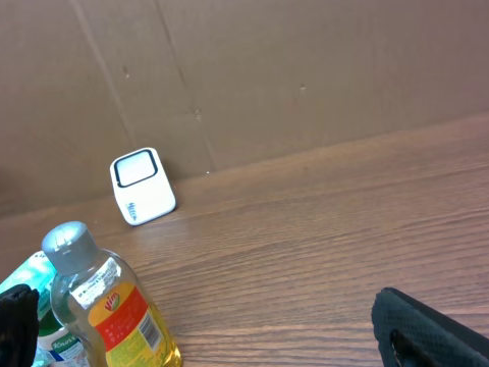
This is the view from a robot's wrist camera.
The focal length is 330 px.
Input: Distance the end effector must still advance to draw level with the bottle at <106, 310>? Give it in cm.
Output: 9.8 cm
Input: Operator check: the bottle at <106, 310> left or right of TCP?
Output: left
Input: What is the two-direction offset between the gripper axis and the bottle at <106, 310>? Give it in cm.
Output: left: 7.6 cm, then down: 10.4 cm
